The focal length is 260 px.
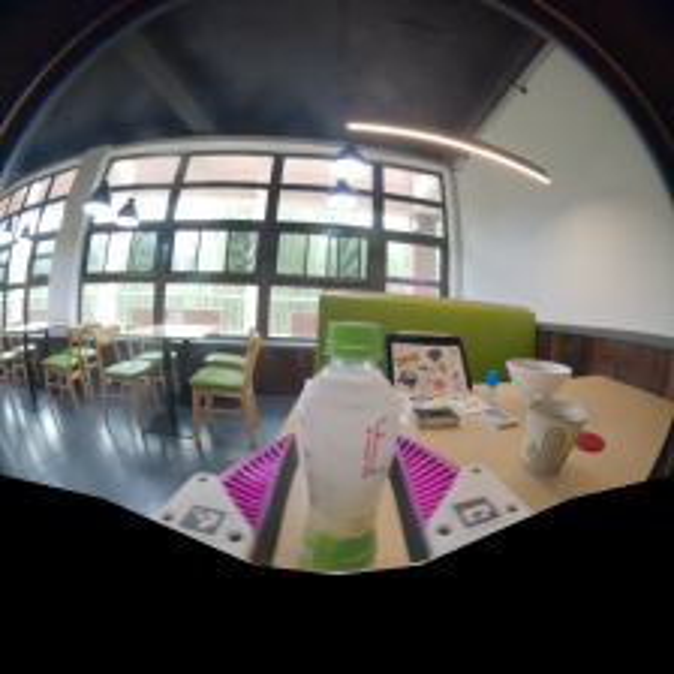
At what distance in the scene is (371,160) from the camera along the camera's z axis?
10.510 ft

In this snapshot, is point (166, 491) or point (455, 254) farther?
point (455, 254)

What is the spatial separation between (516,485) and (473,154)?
3.698 m

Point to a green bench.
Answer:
(437, 332)

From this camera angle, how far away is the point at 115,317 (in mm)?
2535

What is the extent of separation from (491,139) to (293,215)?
8.824 ft

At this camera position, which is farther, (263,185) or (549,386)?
(263,185)

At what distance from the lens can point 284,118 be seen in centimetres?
239.1

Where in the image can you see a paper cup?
(552,440)

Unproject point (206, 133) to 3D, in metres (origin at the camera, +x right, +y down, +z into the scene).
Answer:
(-1.767, -2.719, 2.365)

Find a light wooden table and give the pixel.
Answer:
(603, 452)

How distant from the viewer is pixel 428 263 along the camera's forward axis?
352.4 cm

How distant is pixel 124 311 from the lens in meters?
2.574

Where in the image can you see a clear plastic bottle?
(344,446)

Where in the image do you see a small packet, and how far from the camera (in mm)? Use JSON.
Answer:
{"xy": [500, 416], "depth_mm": 463}

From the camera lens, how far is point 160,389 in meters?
2.100

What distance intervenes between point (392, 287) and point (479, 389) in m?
2.895

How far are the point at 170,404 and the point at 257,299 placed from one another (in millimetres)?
1741

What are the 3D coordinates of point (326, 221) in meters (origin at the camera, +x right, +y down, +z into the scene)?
(-0.143, -1.497, 3.210)

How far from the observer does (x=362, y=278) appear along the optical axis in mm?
3350

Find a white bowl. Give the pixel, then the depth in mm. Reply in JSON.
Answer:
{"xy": [540, 380], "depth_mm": 463}

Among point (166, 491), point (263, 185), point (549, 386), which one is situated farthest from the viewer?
point (263, 185)

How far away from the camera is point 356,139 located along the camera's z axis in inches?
113.22
